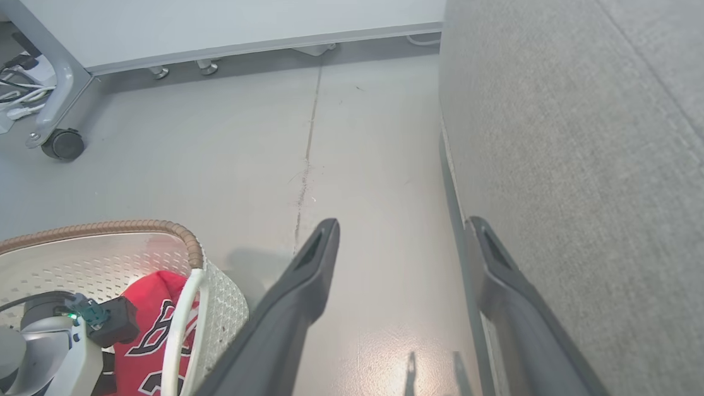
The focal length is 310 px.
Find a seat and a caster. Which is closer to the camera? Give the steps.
Seat: at (626, 136), depth ≈ 11.0 cm
Caster: at (62, 144), depth ≈ 53.9 cm
Compare the depths: 11.0 < 53.9
Closer: seat
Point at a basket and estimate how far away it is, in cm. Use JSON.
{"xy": [119, 228], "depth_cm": 29.5}
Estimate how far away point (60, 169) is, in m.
0.548
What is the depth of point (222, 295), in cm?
30.0
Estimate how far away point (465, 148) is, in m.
0.249
